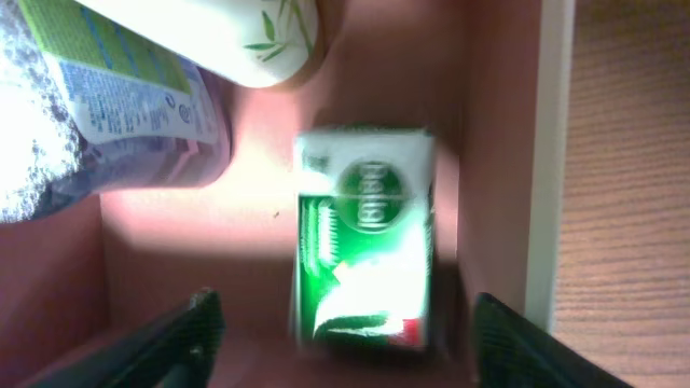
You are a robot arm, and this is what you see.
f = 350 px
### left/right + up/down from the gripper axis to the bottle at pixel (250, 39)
1.0 inches to the left; 2.7 inches up

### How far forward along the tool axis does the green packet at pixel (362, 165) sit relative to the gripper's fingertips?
2.2 inches

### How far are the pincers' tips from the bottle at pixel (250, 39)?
3.2 inches

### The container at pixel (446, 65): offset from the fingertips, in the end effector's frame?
1.9 inches to the right; 2.3 inches up; 3.8 inches forward

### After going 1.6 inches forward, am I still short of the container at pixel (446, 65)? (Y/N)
Y

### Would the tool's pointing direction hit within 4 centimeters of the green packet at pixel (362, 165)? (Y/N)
Y

